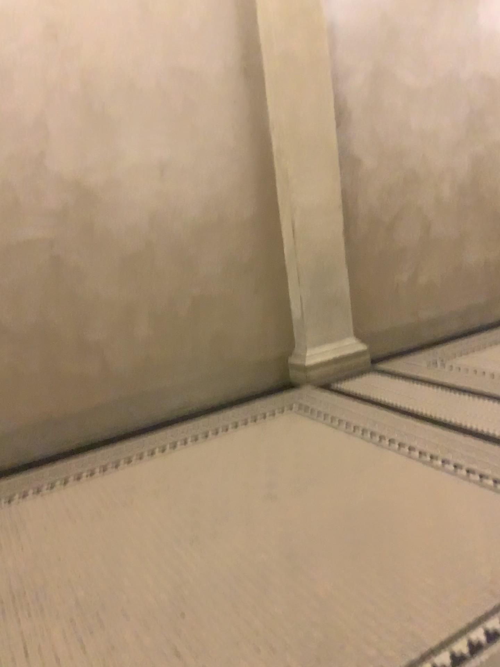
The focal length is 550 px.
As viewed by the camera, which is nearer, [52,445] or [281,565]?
[281,565]

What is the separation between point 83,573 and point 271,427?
5.50 feet

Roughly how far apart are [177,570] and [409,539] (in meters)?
0.96

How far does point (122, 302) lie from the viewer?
4.14 meters

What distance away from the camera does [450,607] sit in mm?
1869

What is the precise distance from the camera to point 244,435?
365 centimetres

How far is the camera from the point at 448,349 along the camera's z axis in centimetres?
497

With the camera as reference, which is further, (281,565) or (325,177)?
(325,177)

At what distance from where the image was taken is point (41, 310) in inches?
152

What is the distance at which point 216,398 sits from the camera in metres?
4.62

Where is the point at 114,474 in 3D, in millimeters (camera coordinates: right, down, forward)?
(-799, 880, 3285)

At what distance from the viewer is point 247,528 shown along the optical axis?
2.50m

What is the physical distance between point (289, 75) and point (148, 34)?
1.14m

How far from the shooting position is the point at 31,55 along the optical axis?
3.63m

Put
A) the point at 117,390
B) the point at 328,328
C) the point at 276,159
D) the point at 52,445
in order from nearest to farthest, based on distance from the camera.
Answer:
the point at 52,445 < the point at 117,390 < the point at 276,159 < the point at 328,328

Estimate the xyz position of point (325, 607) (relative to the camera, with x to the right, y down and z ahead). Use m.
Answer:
(0.27, 0.99, 1.94)

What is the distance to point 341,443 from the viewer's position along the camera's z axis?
131 inches

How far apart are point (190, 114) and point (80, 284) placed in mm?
1546

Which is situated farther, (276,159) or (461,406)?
(276,159)

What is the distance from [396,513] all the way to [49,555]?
1573 mm

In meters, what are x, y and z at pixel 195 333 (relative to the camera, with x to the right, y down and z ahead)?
(-0.43, 0.06, 4.48)

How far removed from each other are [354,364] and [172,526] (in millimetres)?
2736

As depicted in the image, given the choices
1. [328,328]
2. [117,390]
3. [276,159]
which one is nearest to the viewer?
[117,390]
